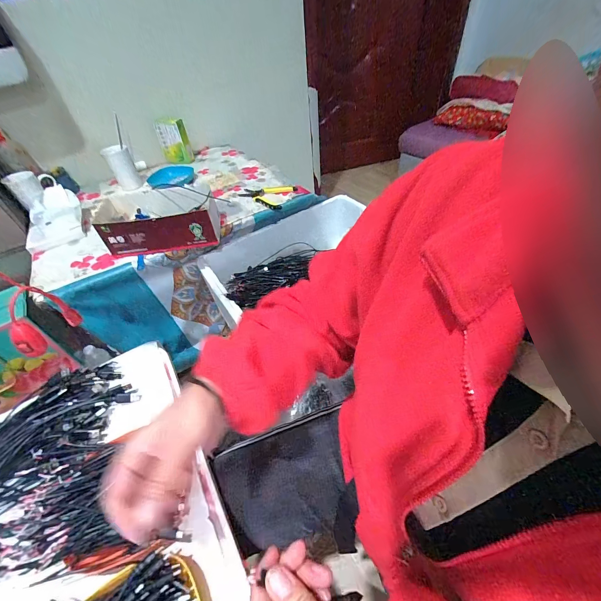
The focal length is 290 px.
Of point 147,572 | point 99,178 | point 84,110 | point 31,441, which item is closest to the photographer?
point 147,572

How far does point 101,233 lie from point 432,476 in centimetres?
73.5

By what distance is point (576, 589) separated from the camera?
153mm

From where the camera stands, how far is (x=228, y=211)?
2.572 ft

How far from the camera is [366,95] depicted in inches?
61.61

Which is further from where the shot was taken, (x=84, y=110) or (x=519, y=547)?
(x=84, y=110)

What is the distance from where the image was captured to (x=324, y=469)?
0.41m

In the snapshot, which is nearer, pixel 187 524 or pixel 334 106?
pixel 187 524

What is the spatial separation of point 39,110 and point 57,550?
3.414ft

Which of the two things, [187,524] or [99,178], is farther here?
[99,178]

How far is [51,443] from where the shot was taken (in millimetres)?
391

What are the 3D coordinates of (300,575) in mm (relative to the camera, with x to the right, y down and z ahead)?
(0, 201, 212)

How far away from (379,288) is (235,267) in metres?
0.66

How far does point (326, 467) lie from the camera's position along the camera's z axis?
0.42 metres

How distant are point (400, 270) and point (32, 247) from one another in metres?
0.89

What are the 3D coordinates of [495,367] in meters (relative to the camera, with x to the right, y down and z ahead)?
(0.116, 0.040, 0.172)

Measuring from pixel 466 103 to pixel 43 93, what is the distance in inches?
67.97

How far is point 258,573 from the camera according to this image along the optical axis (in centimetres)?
20.1

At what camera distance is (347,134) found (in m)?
1.82

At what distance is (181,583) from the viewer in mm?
283

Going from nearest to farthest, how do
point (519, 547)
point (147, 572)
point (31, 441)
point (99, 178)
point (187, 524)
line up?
1. point (519, 547)
2. point (147, 572)
3. point (187, 524)
4. point (31, 441)
5. point (99, 178)

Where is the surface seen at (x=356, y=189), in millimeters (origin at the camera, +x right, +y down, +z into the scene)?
(387, -763, 1987)

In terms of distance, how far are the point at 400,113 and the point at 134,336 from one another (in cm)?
185.6
